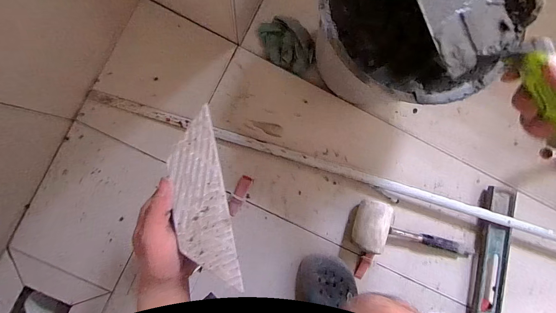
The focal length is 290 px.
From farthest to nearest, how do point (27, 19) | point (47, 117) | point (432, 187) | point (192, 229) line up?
1. point (432, 187)
2. point (47, 117)
3. point (27, 19)
4. point (192, 229)

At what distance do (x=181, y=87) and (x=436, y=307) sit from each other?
749mm

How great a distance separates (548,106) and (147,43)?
656 millimetres

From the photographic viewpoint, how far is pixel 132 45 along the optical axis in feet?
1.988

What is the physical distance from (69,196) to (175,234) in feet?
1.345

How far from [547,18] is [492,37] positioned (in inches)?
27.89

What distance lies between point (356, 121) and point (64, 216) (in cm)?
63.4

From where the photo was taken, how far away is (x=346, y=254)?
64.1 cm

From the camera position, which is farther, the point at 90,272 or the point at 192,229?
the point at 90,272

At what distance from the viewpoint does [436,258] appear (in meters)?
0.663

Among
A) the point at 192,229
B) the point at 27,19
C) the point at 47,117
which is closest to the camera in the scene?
the point at 192,229

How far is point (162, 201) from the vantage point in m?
0.303

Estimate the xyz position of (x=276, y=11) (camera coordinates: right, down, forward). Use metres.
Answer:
(-0.002, -0.337, 0.680)

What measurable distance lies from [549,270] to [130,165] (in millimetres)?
976

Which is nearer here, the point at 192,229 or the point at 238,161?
the point at 192,229

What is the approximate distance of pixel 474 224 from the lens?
2.213 feet

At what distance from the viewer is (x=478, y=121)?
0.711 m

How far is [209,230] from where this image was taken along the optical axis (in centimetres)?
31.4

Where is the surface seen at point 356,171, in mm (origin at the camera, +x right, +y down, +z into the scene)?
(168, 33, 626)

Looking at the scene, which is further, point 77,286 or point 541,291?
point 541,291

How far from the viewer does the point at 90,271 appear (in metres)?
0.580

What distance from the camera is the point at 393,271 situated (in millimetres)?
649

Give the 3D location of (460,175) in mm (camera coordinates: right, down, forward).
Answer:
(426, 46, 683)
